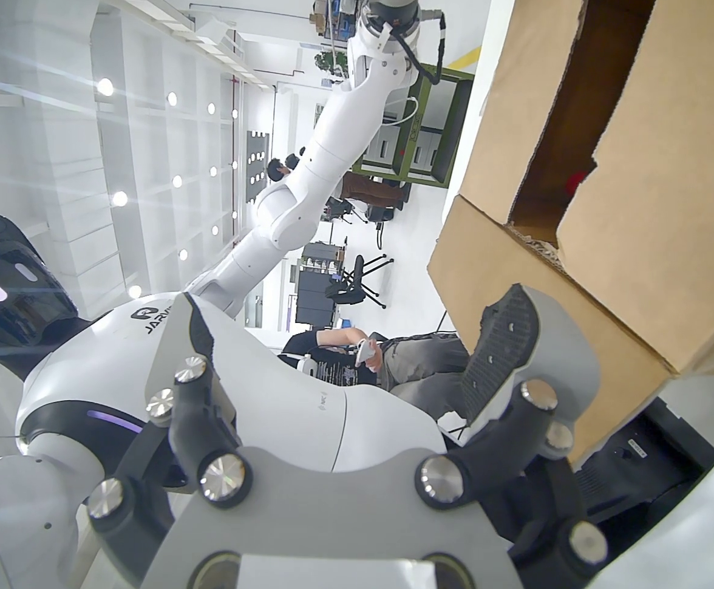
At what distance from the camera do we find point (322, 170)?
461 mm

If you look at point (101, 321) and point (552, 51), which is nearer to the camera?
point (552, 51)

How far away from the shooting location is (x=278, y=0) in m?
4.67

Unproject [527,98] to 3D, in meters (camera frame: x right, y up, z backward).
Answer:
(0.148, 0.170, -0.239)

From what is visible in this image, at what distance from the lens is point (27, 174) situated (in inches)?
118.44

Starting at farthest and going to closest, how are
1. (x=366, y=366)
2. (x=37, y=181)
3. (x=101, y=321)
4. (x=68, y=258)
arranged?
(x=68, y=258) > (x=37, y=181) > (x=366, y=366) > (x=101, y=321)

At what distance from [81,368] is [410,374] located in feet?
3.19

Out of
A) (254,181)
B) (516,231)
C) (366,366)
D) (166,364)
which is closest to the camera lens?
(166,364)

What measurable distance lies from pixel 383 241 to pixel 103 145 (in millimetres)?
4328

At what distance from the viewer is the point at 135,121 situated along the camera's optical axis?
420.0 centimetres

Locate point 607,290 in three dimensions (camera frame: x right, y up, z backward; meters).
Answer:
(0.149, 0.002, -0.171)

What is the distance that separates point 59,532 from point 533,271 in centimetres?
49.8

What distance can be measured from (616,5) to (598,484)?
0.80m

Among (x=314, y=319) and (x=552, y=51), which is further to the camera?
(x=314, y=319)

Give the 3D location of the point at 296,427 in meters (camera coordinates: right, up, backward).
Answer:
(-0.092, -0.195, -0.429)

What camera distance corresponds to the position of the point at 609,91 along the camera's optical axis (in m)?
0.30

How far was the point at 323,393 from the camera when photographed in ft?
1.64

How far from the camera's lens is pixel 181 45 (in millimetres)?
4742

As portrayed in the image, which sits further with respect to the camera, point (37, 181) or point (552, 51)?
point (37, 181)

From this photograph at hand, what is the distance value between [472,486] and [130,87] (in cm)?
621.9

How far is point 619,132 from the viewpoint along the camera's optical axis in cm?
16.1

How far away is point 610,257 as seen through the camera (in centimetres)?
17.1

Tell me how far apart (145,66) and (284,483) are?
652.5cm
